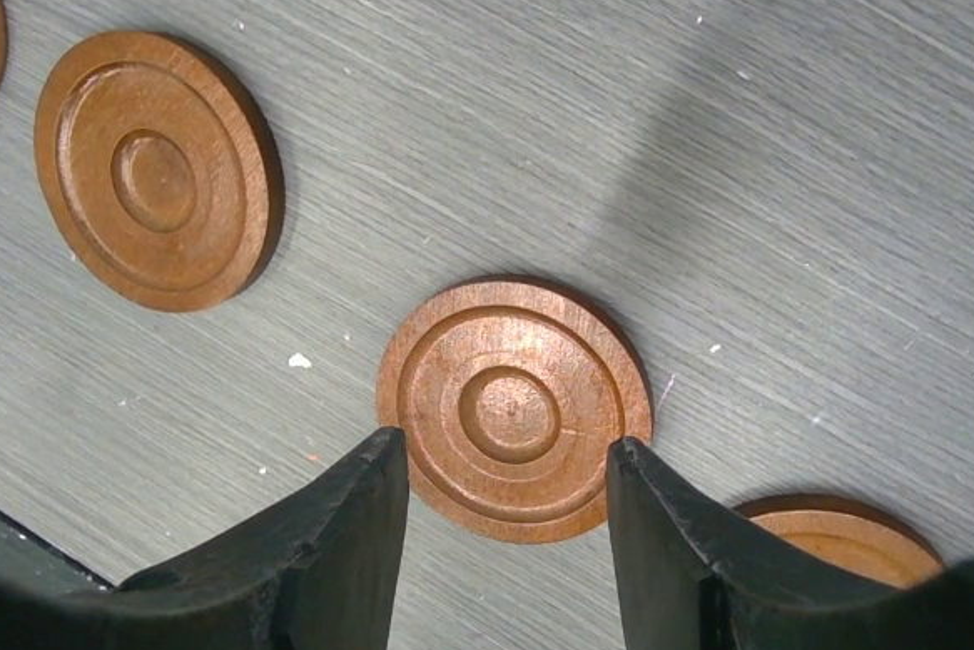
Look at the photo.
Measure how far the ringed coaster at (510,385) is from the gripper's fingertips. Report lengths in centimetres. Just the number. 12.8
